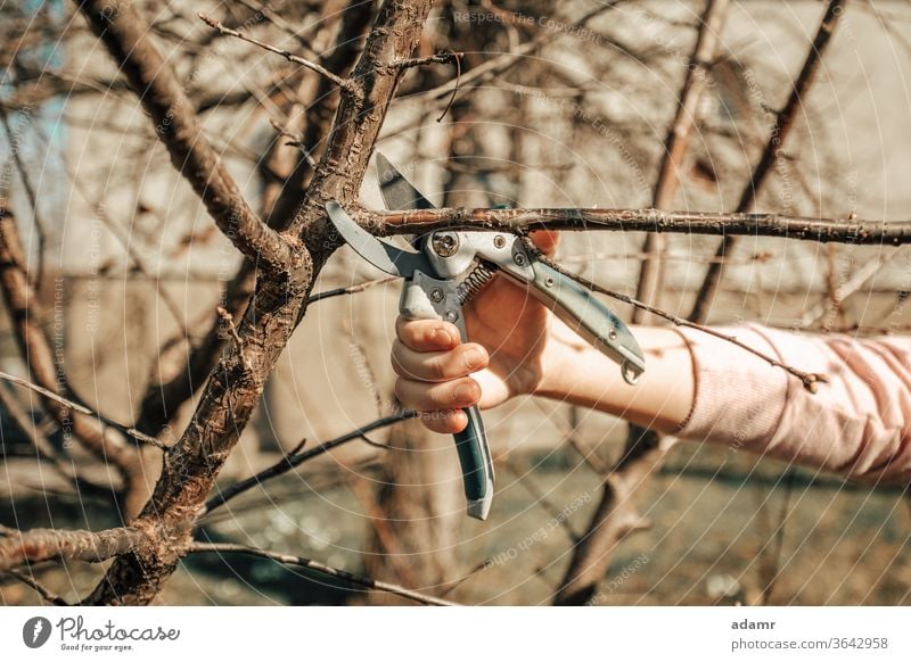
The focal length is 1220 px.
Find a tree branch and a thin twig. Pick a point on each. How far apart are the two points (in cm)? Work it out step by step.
Tree branch: at (319, 568), depth: about 75.2 cm
Thin twig: at (681, 322), depth: about 66.1 cm
Gap in the image plane: about 25.6 cm
Depth gap = 75.2 - 66.1 = 9.1 cm
Distance = sqrt(gap in the image plane^2 + depth gap^2) = sqrt(25.6^2 + 9.1^2) = 27.2 cm
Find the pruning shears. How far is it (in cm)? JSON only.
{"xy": [462, 280], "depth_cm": 75.6}
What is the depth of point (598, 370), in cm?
87.2
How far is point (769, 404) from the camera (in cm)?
89.1
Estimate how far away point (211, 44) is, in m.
1.08
